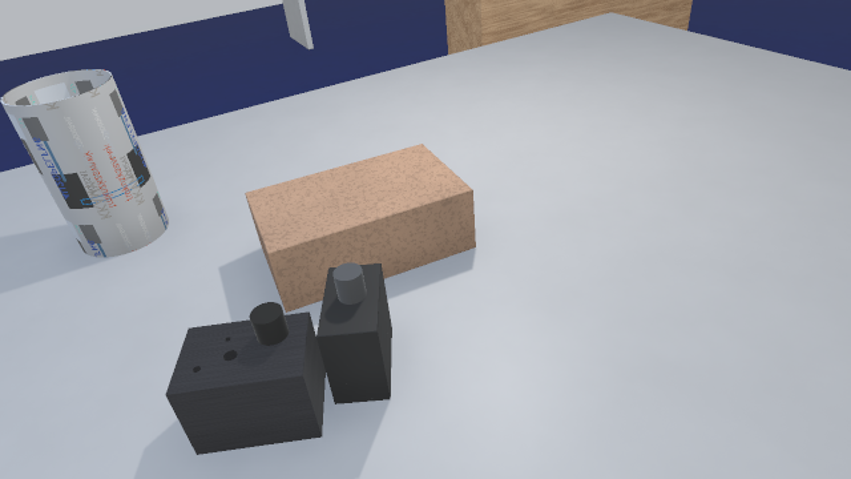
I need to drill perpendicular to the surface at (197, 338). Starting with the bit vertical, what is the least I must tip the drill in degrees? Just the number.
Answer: 0
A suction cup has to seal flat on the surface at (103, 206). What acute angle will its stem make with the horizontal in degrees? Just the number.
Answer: 1
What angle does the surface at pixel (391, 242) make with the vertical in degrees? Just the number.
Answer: 0
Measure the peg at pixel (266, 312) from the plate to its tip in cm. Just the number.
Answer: 2.0
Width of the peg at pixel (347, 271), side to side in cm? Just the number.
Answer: 2.1
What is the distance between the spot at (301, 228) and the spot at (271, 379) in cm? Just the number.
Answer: 17.4
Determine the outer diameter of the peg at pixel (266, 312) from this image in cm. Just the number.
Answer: 2.3
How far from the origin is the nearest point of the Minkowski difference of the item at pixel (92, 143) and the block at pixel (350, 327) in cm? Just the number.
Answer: 28.9
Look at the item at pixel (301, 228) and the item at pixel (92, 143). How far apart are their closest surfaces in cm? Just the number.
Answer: 13.1
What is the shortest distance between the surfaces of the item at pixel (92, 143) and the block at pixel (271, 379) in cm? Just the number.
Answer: 25.4
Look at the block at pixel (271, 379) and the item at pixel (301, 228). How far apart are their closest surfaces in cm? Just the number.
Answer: 7.9
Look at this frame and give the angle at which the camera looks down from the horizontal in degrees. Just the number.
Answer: 35
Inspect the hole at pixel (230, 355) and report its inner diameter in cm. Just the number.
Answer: 1.0
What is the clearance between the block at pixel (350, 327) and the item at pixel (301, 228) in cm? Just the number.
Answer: 5.0
